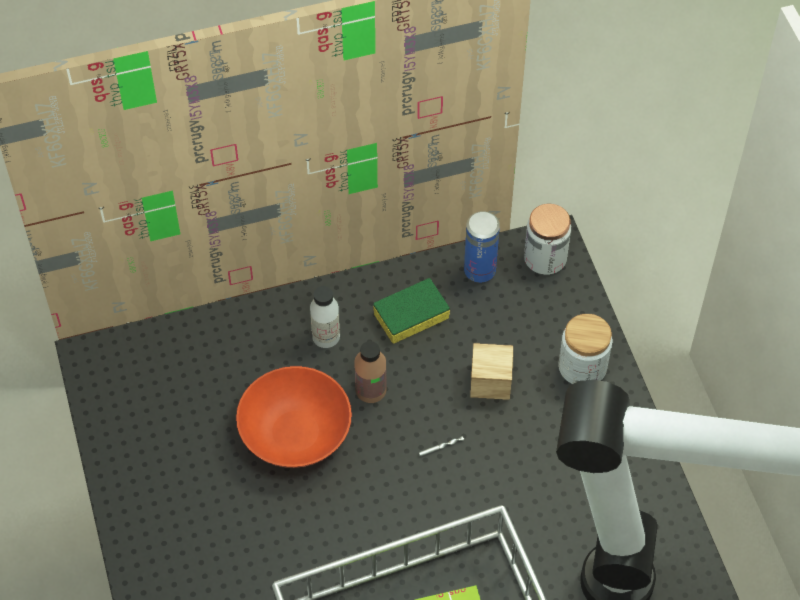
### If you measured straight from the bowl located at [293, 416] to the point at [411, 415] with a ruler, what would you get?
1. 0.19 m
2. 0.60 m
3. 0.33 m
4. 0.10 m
1

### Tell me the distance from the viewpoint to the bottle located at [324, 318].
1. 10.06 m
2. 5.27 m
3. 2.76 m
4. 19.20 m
3

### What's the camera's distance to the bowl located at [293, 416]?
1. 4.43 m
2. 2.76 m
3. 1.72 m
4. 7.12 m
2

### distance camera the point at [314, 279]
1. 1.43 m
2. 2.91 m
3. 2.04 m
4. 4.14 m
2

